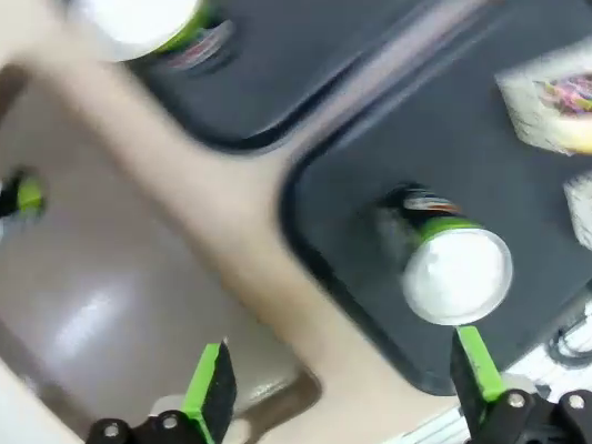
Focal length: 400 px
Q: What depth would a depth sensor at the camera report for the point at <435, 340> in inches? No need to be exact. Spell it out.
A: thirteen inches
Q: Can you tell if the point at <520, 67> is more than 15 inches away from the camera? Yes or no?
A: no
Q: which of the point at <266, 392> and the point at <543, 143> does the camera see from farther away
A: the point at <266, 392>
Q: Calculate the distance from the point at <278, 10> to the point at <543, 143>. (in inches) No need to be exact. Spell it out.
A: eight inches
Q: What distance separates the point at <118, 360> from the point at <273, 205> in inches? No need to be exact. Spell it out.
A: nine inches
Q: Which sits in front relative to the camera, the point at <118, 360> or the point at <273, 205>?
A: the point at <273, 205>
